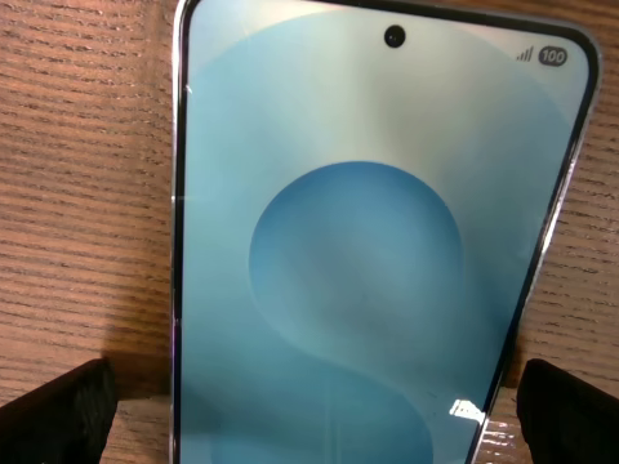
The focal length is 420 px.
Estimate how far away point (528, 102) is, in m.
0.08
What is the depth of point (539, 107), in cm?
7.7
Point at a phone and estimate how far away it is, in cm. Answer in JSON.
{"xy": [382, 116], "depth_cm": 7.5}
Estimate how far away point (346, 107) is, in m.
0.07
